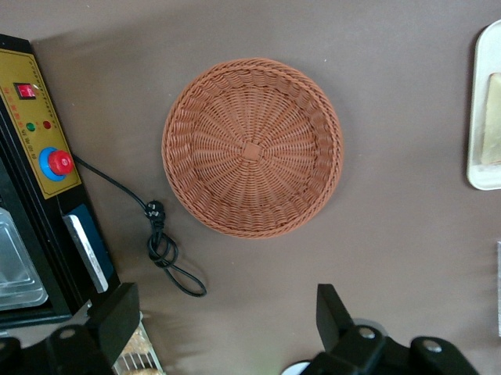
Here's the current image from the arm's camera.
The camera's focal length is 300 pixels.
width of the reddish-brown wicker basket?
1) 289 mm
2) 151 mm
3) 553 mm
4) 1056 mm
1)
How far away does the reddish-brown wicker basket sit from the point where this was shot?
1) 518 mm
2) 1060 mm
1)
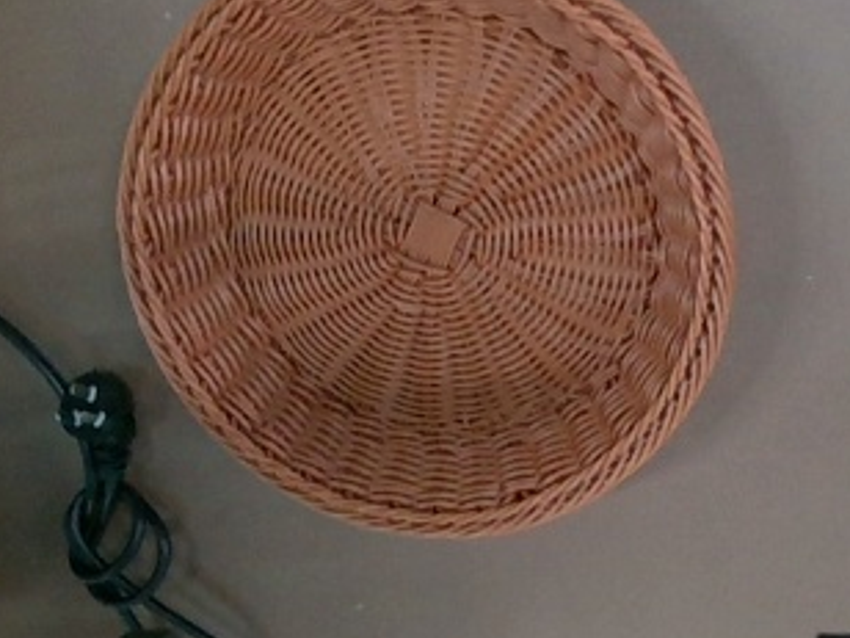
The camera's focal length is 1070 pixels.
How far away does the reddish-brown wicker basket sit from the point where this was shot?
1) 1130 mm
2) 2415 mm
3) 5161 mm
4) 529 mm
4)
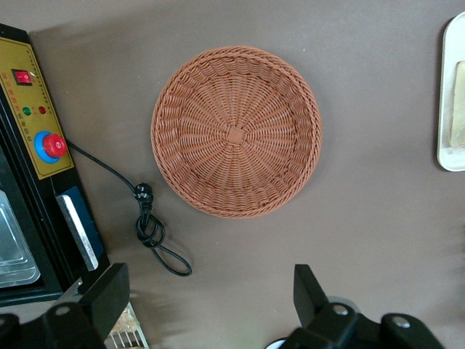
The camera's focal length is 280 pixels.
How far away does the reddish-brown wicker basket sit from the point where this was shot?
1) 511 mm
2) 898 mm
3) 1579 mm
1)
